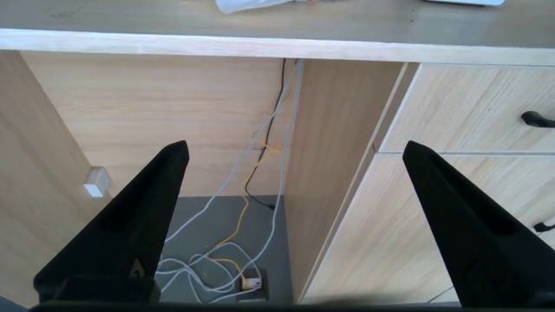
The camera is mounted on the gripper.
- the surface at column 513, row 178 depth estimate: 0.489 meters
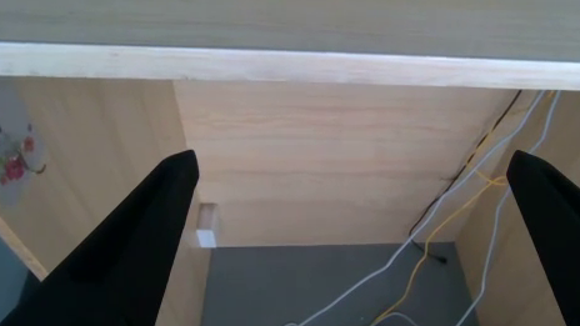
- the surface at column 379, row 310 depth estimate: 1.070 meters
